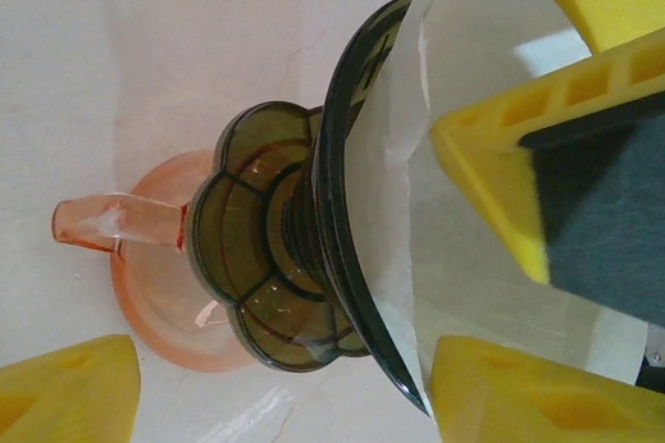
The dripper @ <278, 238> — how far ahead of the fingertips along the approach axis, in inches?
About 2.9 inches.
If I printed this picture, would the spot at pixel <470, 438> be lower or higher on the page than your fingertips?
Lower.
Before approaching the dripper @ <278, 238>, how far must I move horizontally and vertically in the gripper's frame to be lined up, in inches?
Left 0.1 inches, down 0.8 inches.
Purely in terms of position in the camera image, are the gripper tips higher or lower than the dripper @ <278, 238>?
Lower.
